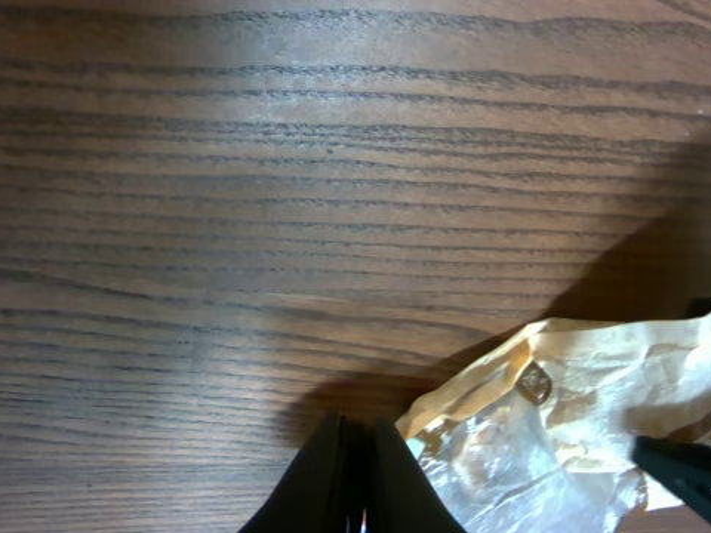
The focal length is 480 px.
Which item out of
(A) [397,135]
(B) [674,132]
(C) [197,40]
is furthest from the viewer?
(B) [674,132]

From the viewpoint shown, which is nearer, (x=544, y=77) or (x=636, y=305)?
(x=544, y=77)

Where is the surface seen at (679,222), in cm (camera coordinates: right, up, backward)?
(13.6, 1.8, -20.0)

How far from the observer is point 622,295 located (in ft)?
0.680

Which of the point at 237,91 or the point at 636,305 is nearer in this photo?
the point at 237,91

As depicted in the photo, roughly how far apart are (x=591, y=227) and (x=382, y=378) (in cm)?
10.1

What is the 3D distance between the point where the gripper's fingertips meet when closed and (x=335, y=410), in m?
0.096

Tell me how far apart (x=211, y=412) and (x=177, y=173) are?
0.086 m

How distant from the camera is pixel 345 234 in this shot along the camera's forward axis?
6.34 inches

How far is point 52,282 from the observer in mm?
141

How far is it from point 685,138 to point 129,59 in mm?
196

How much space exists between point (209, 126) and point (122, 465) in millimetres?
124

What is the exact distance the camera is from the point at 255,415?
17.9cm

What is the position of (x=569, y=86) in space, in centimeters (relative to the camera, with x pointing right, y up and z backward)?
(7.3, 6.1, -16.3)

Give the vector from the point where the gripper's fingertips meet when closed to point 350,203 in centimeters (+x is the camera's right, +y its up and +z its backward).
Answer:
(-0.1, 5.4, -6.2)

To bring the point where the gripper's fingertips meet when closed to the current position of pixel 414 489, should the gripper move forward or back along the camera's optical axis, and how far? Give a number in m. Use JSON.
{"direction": "back", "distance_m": 0.031}

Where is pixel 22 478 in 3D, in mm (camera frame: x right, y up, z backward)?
(-113, -73, -162)

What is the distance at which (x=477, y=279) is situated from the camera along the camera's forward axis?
18.3cm

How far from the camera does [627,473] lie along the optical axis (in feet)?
0.654

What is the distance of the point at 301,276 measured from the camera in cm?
16.2

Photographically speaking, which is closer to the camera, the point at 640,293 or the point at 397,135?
the point at 397,135

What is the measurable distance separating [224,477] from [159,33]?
0.509 ft

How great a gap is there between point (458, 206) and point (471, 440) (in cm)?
9.0

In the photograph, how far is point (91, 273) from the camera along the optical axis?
0.143 m

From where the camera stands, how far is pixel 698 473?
157 millimetres

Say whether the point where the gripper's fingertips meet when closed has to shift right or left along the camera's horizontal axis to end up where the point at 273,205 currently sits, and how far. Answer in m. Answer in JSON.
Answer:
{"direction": "left", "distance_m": 0.025}

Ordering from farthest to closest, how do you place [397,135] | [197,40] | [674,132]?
[674,132], [397,135], [197,40]
